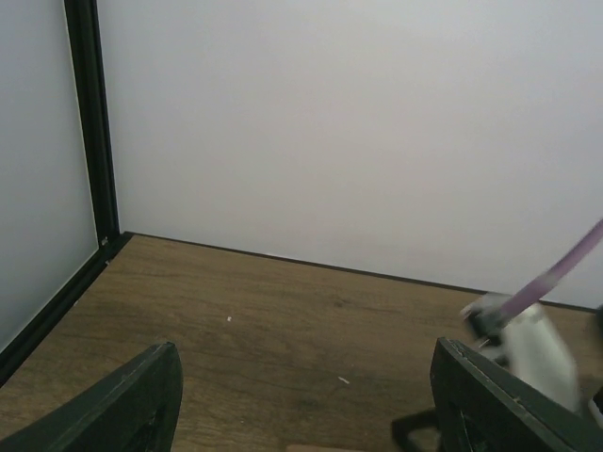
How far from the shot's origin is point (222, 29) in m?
0.524

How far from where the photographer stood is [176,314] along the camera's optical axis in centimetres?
52.5

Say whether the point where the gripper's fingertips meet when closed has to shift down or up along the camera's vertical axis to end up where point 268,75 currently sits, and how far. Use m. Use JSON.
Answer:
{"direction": "up", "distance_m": 0.265}

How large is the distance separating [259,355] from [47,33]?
1.654ft

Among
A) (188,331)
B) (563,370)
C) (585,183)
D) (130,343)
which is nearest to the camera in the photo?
(563,370)

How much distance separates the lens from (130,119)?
1.952ft

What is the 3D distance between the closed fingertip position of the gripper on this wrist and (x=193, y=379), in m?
0.402

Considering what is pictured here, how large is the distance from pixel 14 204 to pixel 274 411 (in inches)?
16.36

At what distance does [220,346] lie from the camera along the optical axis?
0.492 m

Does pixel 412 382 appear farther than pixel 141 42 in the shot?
No

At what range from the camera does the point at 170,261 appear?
0.623 m

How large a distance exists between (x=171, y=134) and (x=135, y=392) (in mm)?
596

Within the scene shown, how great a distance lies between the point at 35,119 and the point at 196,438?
44.6cm

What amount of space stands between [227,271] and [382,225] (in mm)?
287

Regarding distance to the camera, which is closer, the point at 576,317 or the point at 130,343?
the point at 130,343

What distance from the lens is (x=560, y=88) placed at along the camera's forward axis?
541 mm

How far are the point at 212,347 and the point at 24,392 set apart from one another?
205 mm

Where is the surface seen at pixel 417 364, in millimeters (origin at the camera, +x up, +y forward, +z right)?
(-193, 522, 160)

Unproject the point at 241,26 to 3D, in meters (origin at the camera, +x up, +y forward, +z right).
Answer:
(0.288, 0.520, -0.090)

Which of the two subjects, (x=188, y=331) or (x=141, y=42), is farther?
(x=141, y=42)

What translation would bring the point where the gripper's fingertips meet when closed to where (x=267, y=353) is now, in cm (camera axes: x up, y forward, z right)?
(-13.2, 39.9, -5.2)

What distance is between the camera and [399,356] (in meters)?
0.530

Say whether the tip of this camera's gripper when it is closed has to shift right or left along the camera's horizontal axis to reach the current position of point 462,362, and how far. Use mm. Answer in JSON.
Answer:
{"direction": "right", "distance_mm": 32}

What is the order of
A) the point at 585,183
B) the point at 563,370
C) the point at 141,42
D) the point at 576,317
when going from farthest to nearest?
the point at 576,317, the point at 585,183, the point at 141,42, the point at 563,370

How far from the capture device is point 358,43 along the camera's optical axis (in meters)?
0.525

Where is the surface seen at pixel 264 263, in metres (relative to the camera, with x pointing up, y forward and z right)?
(-0.061, 0.665, -0.074)

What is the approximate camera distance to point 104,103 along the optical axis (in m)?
0.576
